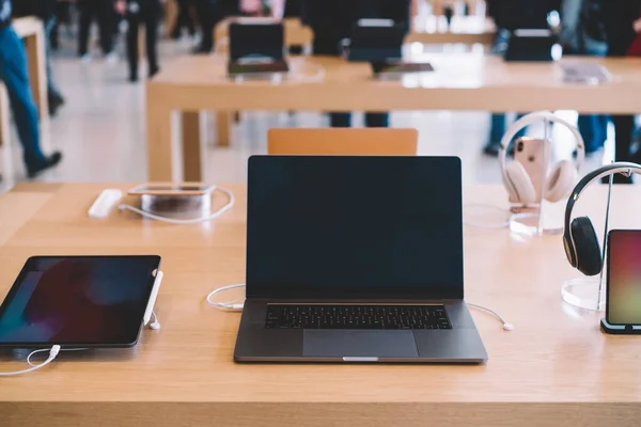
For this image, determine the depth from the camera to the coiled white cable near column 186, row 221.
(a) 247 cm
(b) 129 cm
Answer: a
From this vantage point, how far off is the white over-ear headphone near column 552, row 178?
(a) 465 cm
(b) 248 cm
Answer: b
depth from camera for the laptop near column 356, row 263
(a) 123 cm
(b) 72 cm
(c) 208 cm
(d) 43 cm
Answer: c
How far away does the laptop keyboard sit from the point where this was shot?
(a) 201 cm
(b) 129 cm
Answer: a
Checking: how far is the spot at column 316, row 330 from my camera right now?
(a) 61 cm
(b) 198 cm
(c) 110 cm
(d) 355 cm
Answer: b
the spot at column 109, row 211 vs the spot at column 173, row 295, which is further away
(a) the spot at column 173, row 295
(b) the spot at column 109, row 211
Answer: b
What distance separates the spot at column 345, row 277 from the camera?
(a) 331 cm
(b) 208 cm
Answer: b
